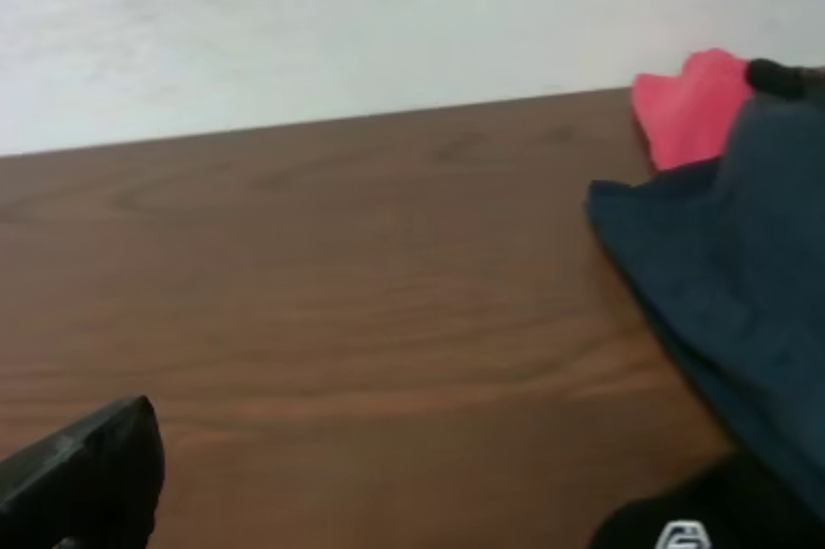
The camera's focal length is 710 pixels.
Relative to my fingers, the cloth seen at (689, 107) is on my right.
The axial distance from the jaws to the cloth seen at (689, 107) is 39.7 centimeters.
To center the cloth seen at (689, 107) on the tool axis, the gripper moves 12.7 centimeters to the right and 7.6 centimeters down.
